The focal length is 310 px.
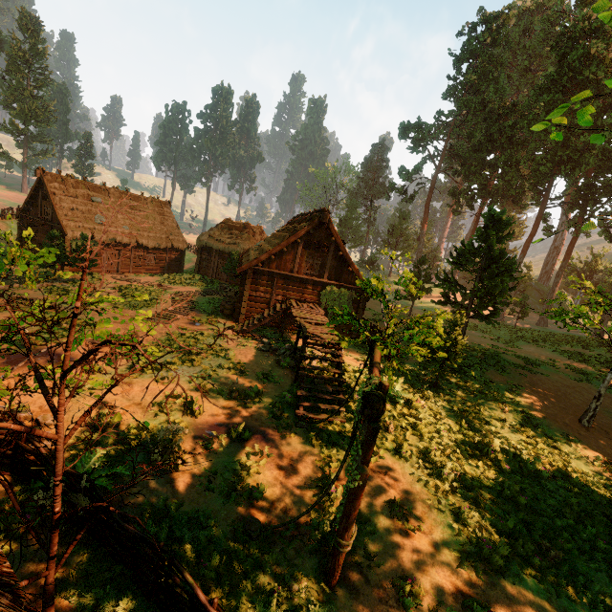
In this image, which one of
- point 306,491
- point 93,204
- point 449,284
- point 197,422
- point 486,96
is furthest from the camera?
point 486,96

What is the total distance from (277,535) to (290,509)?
70 centimetres

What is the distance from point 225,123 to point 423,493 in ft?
283

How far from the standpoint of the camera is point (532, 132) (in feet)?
101

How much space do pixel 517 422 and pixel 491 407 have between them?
41.6 inches

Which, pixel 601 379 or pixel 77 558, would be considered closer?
pixel 77 558

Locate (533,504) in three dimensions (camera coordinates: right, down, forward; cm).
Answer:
(630, 550, 848)

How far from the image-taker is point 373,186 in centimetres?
6078

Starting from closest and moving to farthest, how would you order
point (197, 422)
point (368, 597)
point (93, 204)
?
point (368, 597)
point (197, 422)
point (93, 204)

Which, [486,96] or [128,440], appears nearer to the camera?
[128,440]

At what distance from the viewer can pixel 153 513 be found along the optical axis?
6.03 meters

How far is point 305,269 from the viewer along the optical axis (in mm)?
20031

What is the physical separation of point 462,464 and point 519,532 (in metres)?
2.14

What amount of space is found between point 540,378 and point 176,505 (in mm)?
19224

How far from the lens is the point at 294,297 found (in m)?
18.9

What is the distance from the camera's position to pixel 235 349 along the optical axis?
47.5 ft

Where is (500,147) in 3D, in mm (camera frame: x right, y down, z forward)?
(22635, -18409, 35594)

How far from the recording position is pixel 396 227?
167ft

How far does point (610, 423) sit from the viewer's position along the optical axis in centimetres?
1418

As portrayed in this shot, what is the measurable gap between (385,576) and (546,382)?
51.9ft

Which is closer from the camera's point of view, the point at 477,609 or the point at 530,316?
the point at 477,609

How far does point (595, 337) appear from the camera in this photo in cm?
2911

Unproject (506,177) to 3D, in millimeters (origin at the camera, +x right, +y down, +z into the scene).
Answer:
(22607, -14514, 34531)
